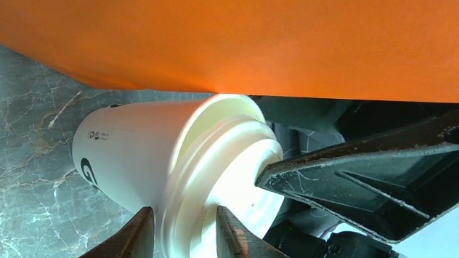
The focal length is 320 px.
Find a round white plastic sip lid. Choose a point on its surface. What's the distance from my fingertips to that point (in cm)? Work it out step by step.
Where the fingertips would meet: at (183, 214), depth ~ 14.9 cm
Round white plastic sip lid: at (213, 174), depth ~ 13.4 cm
Forward = object depth - fingertip depth = 13.4 - 14.9 = -1.5 cm
Right of the fingertips ~ 1.3 cm
Down from the fingertips ~ -1.9 cm
Straight-line distance = sqrt(forward**2 + right**2 + down**2) = sqrt((-1.5)**2 + 1.3**2 + (-1.9)**2) = 2.7 cm
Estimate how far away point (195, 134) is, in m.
0.14
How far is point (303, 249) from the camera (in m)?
0.45
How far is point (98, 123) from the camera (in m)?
0.19
